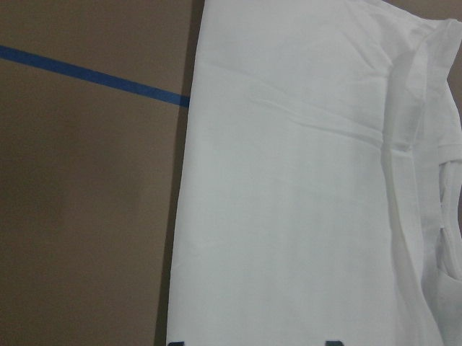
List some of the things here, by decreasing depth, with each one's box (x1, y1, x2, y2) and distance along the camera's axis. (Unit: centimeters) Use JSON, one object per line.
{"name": "white cloth", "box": [167, 0, 462, 346], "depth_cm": 33.9}
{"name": "blue tape strip", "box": [0, 45, 190, 107], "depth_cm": 25.2}

